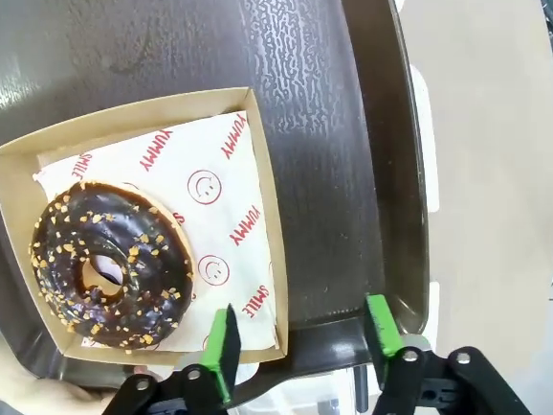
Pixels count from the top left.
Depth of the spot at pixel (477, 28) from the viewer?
It's 34.2 cm away.
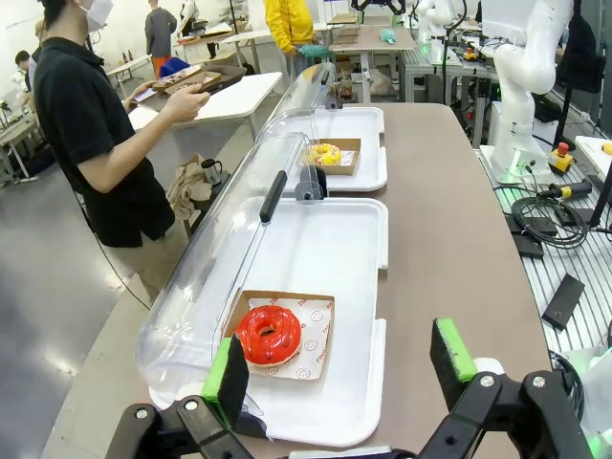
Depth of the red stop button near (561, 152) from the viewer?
It's 91.2 cm away.
